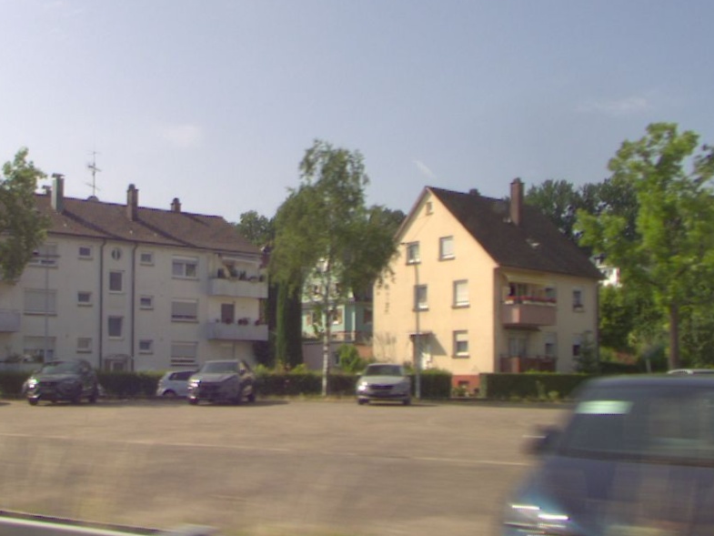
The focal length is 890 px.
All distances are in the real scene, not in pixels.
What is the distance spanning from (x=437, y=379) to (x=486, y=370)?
4.59m

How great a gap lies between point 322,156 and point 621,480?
112ft

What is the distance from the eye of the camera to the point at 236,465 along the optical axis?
1365 centimetres

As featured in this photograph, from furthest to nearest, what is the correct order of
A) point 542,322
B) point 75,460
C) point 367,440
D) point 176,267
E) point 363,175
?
1. point 176,267
2. point 542,322
3. point 363,175
4. point 367,440
5. point 75,460

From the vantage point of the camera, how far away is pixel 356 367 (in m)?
51.9

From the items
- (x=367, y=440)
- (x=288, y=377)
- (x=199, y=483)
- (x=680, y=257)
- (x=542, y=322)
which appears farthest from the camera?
(x=542, y=322)

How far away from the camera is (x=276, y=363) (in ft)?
166

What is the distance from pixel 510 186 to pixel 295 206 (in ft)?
80.7

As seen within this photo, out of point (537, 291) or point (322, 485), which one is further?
point (537, 291)

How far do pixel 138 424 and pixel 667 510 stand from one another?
59.8 feet

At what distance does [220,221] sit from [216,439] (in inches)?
1853

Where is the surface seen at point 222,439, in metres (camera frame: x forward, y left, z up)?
(17.98, 2.72, -3.36)

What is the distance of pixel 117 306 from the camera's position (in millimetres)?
53132

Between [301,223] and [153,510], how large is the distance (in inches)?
1062

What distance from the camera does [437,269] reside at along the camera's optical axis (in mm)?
55194

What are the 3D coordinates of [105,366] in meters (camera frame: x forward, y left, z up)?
(52.29, 15.08, -5.67)

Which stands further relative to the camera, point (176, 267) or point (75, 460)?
point (176, 267)

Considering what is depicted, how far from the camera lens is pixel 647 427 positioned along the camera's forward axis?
23.4 feet

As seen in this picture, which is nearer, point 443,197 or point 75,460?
point 75,460

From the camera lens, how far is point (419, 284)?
56146 millimetres

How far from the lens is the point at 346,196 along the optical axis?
38.6 meters

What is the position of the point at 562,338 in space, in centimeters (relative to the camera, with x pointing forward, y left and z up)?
(5611, -1170, -405)

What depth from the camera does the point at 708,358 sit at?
217 feet
